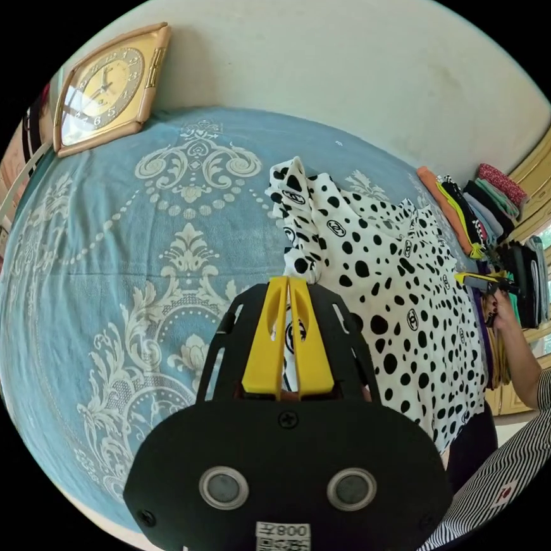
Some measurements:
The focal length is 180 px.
measured depth of the spot at (x=393, y=200) ... 460 mm.
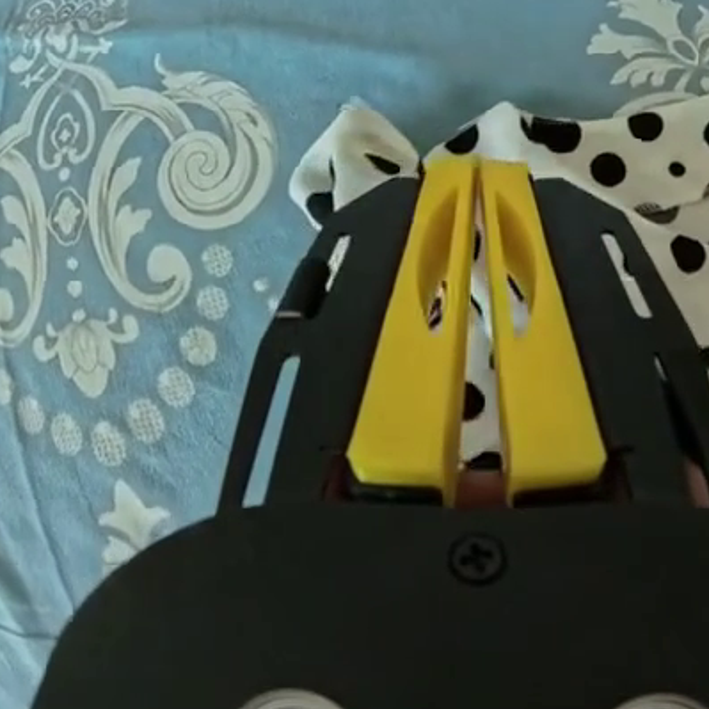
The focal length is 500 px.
measured depth of the spot at (x=36, y=61) ... 324 mm.
